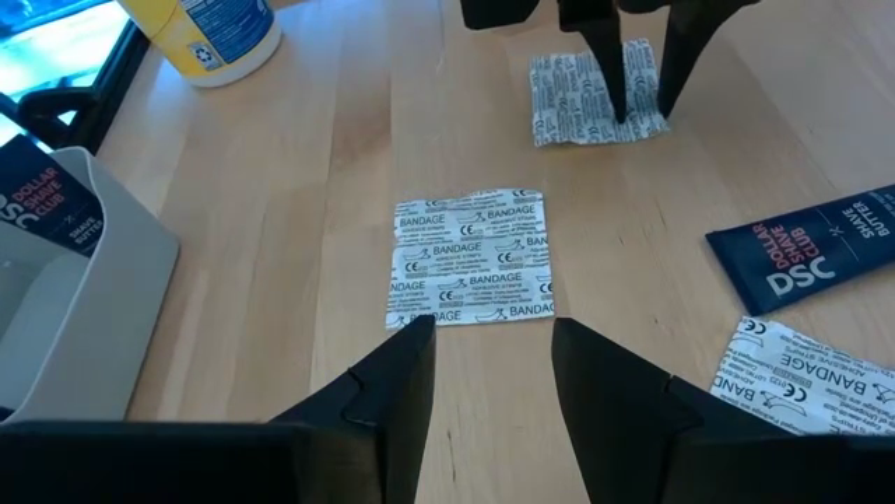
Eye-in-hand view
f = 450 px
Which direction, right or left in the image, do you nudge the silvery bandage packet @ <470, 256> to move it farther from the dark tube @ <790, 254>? left
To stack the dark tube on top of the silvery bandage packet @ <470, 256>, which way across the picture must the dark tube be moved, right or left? left
